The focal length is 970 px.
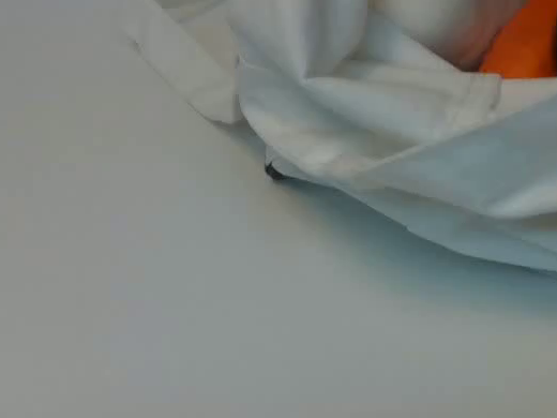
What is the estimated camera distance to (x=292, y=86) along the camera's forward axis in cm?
31.3

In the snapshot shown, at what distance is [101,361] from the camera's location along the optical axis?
0.326m

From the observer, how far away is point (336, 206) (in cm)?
38.0

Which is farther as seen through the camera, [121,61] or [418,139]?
[121,61]

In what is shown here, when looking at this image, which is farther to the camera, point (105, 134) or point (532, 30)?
point (105, 134)

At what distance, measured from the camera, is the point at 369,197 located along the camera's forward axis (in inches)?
12.65

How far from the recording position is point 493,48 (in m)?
0.343

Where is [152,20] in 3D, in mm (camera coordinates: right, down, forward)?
(-63, -95, 504)

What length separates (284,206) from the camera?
0.384 m

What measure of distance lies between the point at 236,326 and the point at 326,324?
3.1 centimetres

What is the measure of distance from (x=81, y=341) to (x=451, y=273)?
5.15 inches

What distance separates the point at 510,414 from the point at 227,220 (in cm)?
14.2

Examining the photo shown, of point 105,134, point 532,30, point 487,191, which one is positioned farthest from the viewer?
point 105,134

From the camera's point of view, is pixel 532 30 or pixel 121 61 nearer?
pixel 532 30

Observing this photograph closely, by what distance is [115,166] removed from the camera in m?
0.417

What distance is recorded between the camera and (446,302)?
1.085ft

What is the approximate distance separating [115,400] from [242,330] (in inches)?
1.90

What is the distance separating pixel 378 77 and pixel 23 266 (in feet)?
0.505

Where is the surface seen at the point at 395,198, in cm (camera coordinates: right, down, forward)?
(3.9, -0.3, 31.7)

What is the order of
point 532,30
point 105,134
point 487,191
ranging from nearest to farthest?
point 487,191
point 532,30
point 105,134

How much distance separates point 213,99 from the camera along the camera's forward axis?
445 mm

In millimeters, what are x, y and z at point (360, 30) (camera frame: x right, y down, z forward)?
(26, -57, 311)

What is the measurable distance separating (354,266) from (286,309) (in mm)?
32
